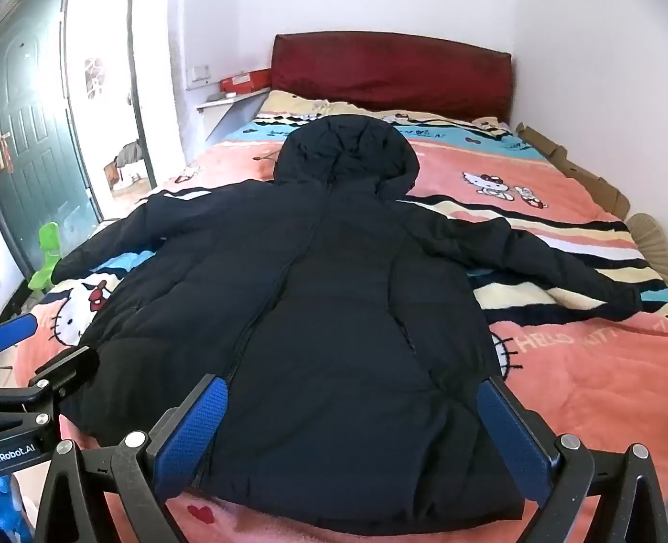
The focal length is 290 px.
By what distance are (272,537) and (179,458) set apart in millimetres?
197

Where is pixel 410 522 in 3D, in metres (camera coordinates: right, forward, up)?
(0.054, 0.152, -0.184)

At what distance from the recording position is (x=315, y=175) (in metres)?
0.629

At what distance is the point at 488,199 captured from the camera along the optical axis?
27.47 inches

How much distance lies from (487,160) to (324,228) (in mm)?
872

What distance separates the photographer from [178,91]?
1.150 meters

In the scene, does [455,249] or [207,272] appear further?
[455,249]

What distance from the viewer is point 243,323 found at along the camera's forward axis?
298 mm

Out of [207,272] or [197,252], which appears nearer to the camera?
[207,272]

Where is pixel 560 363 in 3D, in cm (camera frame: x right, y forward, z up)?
(26.3, 25.6, -10.3)

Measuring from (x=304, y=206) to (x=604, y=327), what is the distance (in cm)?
55.9

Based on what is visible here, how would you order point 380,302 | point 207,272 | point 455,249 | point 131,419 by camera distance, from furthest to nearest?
point 455,249, point 207,272, point 380,302, point 131,419

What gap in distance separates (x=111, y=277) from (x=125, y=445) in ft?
1.721

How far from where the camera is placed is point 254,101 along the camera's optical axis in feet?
5.201

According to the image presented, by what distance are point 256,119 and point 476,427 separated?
5.467 feet

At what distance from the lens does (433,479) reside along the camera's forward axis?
162mm

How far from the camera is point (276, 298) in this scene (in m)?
0.332

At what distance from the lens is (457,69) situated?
1.324 meters

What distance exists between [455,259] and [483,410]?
0.363 m

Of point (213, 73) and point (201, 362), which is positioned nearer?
point (201, 362)

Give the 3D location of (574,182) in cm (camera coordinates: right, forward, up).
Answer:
(86.2, 76.8, 34.6)

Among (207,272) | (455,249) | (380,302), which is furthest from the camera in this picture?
(455,249)

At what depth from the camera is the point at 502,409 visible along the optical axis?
77mm
